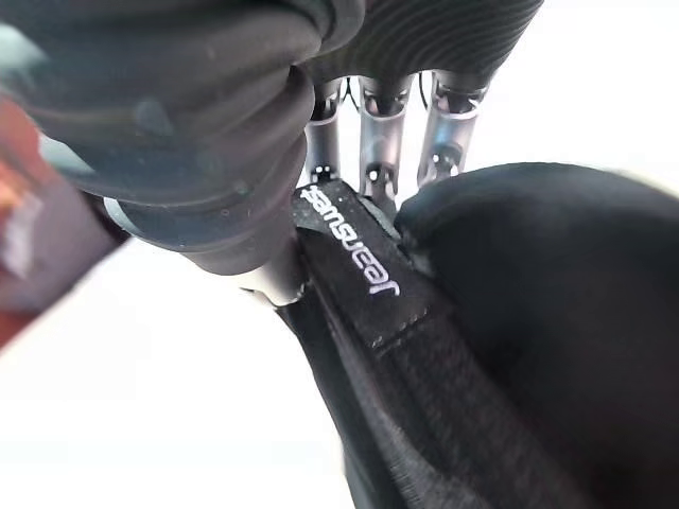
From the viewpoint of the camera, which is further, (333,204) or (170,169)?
(333,204)

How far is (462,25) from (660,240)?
0.081 meters

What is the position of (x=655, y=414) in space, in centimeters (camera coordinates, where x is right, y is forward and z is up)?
(6.6, 6.7, -2.9)

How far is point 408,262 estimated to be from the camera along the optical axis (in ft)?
0.286

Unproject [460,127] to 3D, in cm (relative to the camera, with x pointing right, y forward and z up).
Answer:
(5.2, 13.0, 5.5)

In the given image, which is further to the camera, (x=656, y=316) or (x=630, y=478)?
(x=656, y=316)

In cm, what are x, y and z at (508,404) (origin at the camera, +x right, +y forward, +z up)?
(3.8, 6.9, -2.7)

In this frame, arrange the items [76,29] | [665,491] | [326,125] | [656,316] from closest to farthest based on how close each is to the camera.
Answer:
[76,29]
[665,491]
[656,316]
[326,125]

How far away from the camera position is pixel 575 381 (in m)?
0.072

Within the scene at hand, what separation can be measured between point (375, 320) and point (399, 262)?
1.8 centimetres

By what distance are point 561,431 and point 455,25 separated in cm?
8.6

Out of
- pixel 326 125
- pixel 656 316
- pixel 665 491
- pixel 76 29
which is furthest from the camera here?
pixel 326 125

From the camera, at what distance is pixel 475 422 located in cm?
6.6

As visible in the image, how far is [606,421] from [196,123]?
0.298 feet

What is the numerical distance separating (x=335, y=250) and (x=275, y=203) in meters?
0.028

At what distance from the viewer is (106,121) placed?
4.1 cm

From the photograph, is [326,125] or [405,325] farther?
[326,125]

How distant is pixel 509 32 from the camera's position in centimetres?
7.7

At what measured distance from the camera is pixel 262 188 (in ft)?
0.199

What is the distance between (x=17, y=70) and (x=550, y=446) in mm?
100

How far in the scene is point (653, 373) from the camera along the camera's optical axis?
73mm

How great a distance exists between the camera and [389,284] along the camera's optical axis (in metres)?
0.082

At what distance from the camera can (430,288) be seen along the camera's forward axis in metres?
0.082
